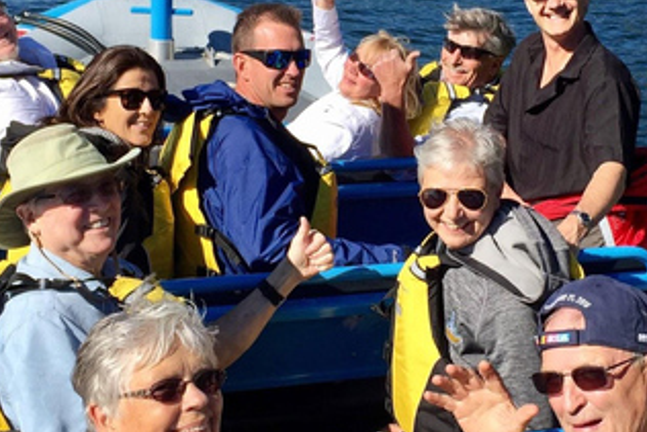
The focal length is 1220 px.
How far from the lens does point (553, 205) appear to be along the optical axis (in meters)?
4.78

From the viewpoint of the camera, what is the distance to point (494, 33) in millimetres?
5944

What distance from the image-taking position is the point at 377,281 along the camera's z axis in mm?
4308

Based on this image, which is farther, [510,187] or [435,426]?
[510,187]

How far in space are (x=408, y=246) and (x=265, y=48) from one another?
1681 mm

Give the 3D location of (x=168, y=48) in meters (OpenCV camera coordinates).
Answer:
(-1.13, -1.24, 9.15)

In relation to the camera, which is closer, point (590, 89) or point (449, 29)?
point (590, 89)

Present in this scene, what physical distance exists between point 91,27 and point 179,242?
539 cm

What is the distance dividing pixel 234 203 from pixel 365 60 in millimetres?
1603

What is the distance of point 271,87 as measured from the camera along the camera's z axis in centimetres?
430

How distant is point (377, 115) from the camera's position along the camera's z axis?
557cm

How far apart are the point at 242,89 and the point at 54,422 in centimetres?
166

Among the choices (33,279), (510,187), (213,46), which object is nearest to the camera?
(33,279)

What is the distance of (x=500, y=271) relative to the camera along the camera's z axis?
137 inches

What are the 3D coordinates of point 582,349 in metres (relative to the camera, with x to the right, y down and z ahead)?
(0.51, 0.26, 2.36)

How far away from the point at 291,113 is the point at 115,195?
5.15m

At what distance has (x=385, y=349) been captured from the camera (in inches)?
172

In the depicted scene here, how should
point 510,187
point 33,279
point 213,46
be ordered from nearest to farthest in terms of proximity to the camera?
point 33,279, point 510,187, point 213,46

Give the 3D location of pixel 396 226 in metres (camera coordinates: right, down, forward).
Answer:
(0.33, 0.05, 5.59)

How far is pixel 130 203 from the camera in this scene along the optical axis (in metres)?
4.42

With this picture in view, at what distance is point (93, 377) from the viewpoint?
8.44 ft

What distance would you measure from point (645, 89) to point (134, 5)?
25.5 ft

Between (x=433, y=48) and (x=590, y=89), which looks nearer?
(x=590, y=89)
